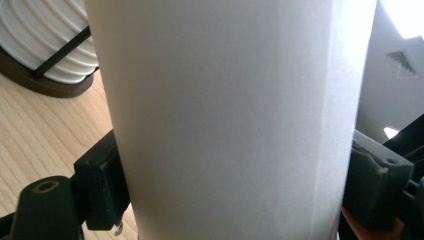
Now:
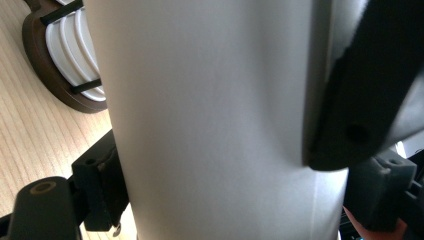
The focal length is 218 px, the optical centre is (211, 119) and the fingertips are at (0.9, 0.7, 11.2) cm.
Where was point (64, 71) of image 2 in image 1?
[16, 55]
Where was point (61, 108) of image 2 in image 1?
[27, 94]
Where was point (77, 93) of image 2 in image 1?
[41, 77]
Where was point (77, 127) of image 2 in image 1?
[52, 113]
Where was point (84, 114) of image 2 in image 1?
[59, 99]
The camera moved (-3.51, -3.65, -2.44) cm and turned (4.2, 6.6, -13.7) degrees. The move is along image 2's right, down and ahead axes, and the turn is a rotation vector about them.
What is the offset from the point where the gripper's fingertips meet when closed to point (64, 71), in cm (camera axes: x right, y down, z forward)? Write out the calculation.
Same point in image 1: (16, 55)
Lens distortion: small
Without the rotation = (16, 55) rotated by (-4.2, -6.6, 13.7) degrees = (-6, 15)
Shift in x = -6 - 64 = -70 px
Pixels from centre = -6 - 211 = -217 px
Depth = (focal length * move right - pixels from centre * move ahead) / shift = (218 * (-3.51) - (-217) * (-2.44)) / (-70) = (-765.18 - 529.48) / (-70) = -1294.66 / (-70) = 18.5 cm
Right of the camera = (x - centre x) * depth / focal length = (64 - 211) * 18.5 / 218 = -12.5 cm
Down from the camera = (y - centre y) * depth / focal length = (71 - 119) * 18.5 / 218 = -4.1 cm
From the fingertips = (right, down, depth) - fingertips = (-12.5, -4.1, 18.5) - (0.9, 0.7, 11.2) = (-13.4, -4.8, 7.3) cm
If I closed now, would that point be between the fingertips? no
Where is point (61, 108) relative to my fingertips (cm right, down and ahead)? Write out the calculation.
Same point in image 1: (27, 94)
Lens distortion: small
Without the rotation = (27, 94) rotated by (-4.2, -6.6, 13.7) degrees = (-7, 58)
Shift in x = -7 - 61 = -68 px
Pixels from centre = -7 - 211 = -218 px
Depth = (focal length * move right - pixels from centre * move ahead) / shift = (218 * (-3.51) - (-218) * (-2.44)) / (-68) = (-765.18 - 531.92) / (-68) = -1297.1 / (-68) = 19.1 cm
Right of the camera ~ -13.3 cm
Down from the camera ~ -1.0 cm
From the fingertips = (right, down, depth) - fingertips = (-13.3, -1.0, 19.1) - (0.9, 0.7, 11.2) = (-14.2, -1.7, 7.9) cm
If I closed now, would that point be between the fingertips? no
